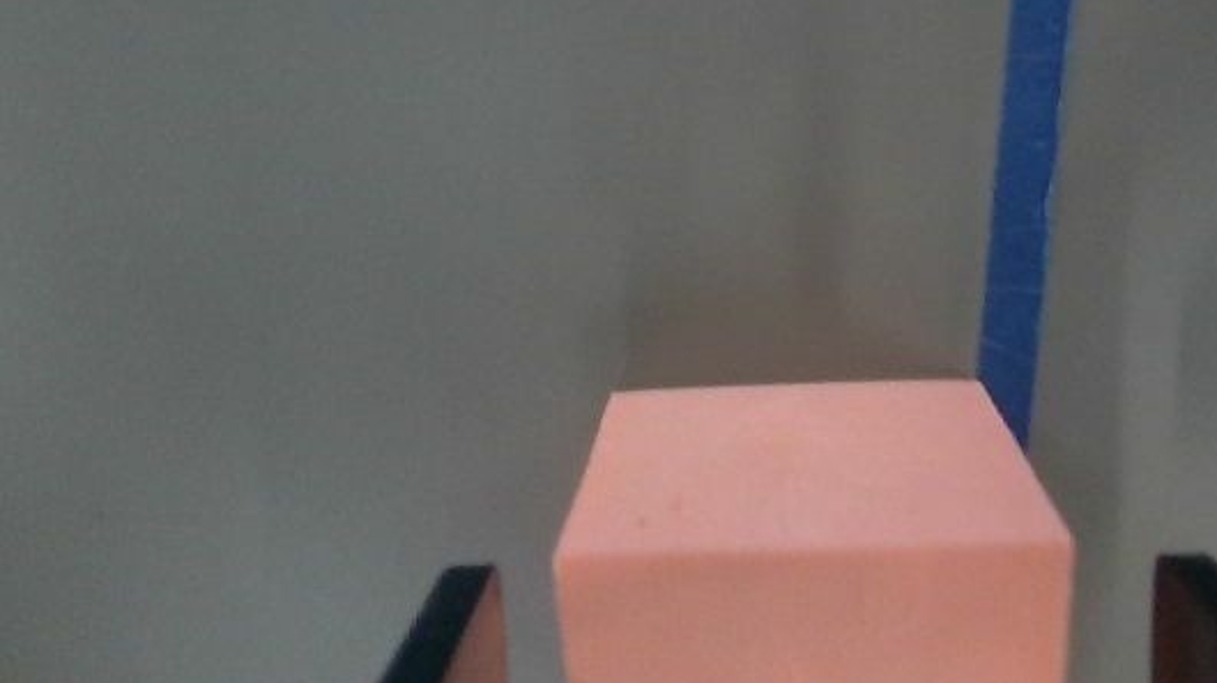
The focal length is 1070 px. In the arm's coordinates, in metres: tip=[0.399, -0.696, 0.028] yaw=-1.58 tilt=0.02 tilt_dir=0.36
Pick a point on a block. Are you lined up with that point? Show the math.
Block: at (810, 555)
Where the gripper would land: (820, 585)
Offset right in the image: about -0.002 m
Offset up in the image: about 0.022 m
Image right, in the arm's axes = (cos(yaw), sin(yaw)) = (cos(-1.58), sin(-1.58)) = (-0.009, -1.000)
Image up, in the arm's axes = (-sin(yaw), cos(yaw)) = (1.000, -0.009)
Move = offset right * image right + offset up * image up = -0.002 * (-0.009, -1.000) + 0.022 * (1.000, -0.009) = (0.022, 0.002) m
Goal = tip + move = (0.399, -0.696) + (0.022, 0.002) = (0.421, -0.694) m
Length of the move = sqrt(0.022^2 + 0.002^2) = 0.022 m
Lined up (within 0.02 m)? 0.022 >= 0.02, so no
